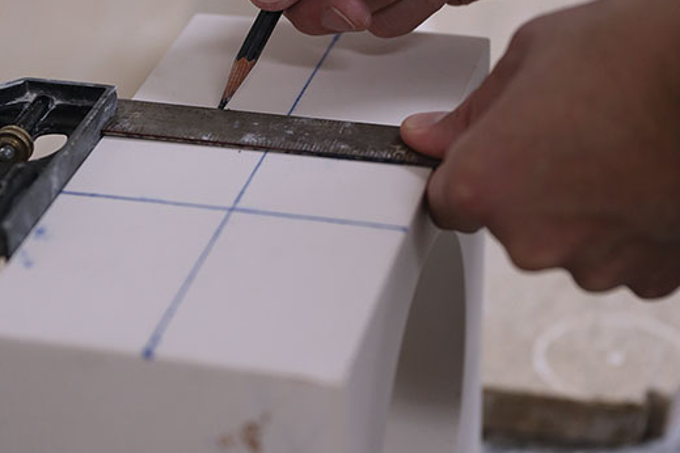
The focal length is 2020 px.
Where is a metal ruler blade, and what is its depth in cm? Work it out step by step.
Position in the image: (262, 132)
Endpoints: (113, 117), (438, 161)
Size in pixels = sqrt((438 - 113)^2 + (161 - 117)^2) = 328 px
Physical size: about 11.5 cm
Distance = focal length * physical size / size in pixels = 2020 * 11.5 / 328 = 70.8 cm
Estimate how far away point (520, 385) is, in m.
0.924
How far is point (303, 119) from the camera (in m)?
0.713
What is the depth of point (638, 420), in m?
0.916
